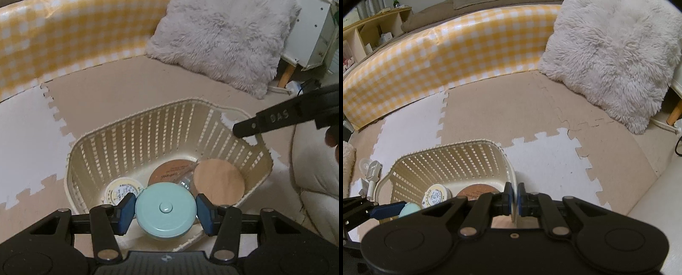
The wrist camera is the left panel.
- the yellow checked bolster @ column 34, row 39 ↔ the white padded cushion @ column 324, row 183 distance: 61cm.
- the fluffy white cushion @ column 224, row 39 vs the brown round lid @ column 169, row 174 farther: The fluffy white cushion.
- the cream slatted basket @ column 140, row 131 depth: 23cm.
- more distant of the yellow checked bolster @ column 34, row 39 / the pale wooden disc @ column 219, row 183: The yellow checked bolster.
- the round mint-green disc @ column 166, row 213 ↔ the spot at pixel column 105, row 153 distance: 11cm.
- more remote of the white padded cushion @ column 324, row 183 and the spot at pixel column 26, row 36: The spot at pixel column 26, row 36.
- closer one (the round mint-green disc @ column 166, row 213, the spot at pixel column 105, row 153): The round mint-green disc @ column 166, row 213.
- the spot at pixel column 108, row 6 vs the spot at pixel column 183, row 46 farther: The spot at pixel column 183, row 46.
